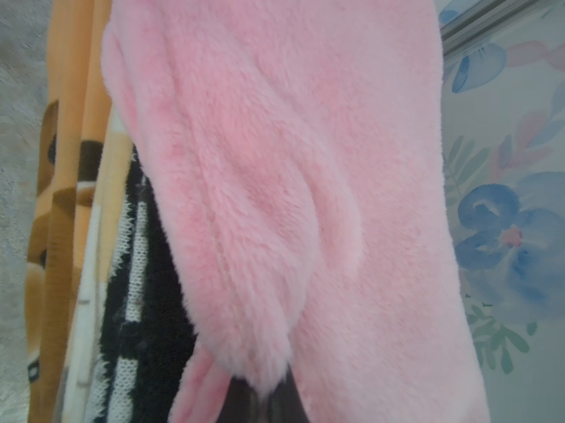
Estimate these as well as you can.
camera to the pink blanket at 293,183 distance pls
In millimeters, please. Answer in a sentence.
That's 87 mm.
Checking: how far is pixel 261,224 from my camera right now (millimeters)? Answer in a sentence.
Its depth is about 78 mm.
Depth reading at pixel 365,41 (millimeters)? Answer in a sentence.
Pixel 365,41 sits about 125 mm away.
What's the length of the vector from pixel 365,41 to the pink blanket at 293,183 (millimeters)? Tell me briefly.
Estimated: 90 mm.
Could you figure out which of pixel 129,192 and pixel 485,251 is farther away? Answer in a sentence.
That would be pixel 485,251.
